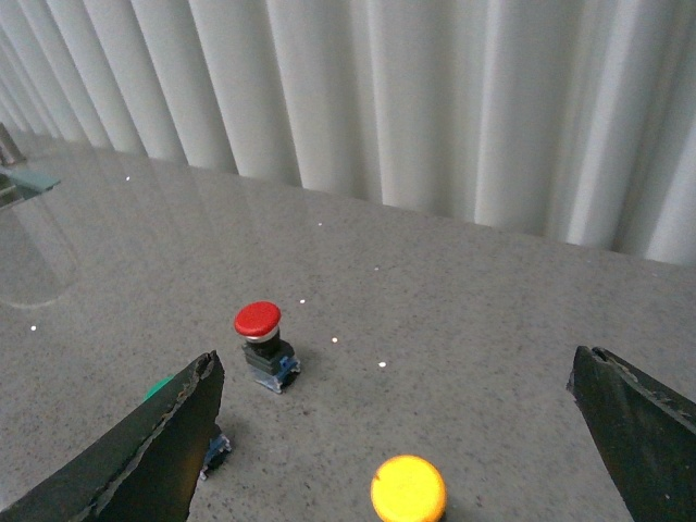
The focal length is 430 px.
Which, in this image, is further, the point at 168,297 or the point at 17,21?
the point at 17,21

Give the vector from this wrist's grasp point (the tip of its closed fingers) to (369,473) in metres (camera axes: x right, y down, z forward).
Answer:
(0.007, 0.127, 0.210)

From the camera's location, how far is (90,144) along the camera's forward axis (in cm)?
102.7

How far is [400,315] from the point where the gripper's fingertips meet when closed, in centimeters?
34.6

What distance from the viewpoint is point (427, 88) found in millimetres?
521

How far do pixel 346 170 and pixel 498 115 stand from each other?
0.810 ft

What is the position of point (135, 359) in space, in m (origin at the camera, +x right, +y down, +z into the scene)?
(-0.219, 0.096, 0.443)

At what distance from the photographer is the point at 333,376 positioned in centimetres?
38.8

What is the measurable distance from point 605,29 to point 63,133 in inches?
44.45

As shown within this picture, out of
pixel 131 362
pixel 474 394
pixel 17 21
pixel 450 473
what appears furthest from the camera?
pixel 17 21

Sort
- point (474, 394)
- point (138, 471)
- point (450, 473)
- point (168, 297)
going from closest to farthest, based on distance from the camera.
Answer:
point (138, 471)
point (450, 473)
point (474, 394)
point (168, 297)

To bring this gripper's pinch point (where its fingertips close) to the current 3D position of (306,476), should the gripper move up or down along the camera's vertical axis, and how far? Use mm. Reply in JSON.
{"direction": "down", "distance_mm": 132}

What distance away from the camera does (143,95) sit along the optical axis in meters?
0.790

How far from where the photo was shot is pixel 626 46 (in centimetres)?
38.5

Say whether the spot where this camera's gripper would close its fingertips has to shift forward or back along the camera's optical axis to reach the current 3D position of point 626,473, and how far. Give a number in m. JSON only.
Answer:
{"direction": "back", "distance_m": 0.017}

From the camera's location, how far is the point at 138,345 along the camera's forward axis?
459 mm

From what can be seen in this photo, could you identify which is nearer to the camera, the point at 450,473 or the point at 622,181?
the point at 450,473

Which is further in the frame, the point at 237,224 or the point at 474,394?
the point at 237,224

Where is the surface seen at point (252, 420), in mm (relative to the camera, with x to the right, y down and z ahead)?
(-80, 129, 361)

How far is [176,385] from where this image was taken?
0.274ft

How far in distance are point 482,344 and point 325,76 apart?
0.400 meters

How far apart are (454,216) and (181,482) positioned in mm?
573

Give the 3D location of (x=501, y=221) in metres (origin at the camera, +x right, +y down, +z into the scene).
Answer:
(0.196, -0.058, 0.553)

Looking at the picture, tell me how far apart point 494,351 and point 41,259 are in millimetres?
654

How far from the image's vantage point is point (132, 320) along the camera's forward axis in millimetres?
496

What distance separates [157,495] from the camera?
7.3cm

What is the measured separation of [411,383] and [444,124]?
1.103 feet
